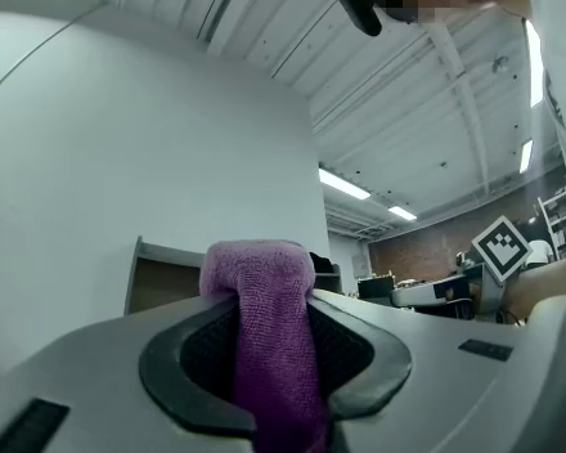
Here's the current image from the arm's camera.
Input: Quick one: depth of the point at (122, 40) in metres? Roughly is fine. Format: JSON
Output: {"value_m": 0.6}
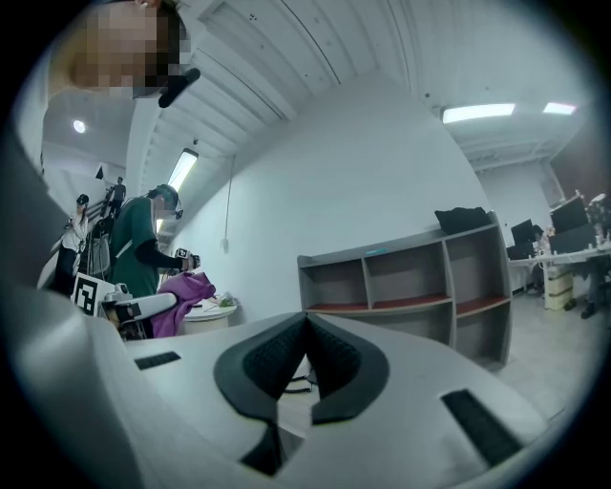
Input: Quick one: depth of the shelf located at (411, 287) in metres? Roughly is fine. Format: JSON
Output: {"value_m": 0.5}
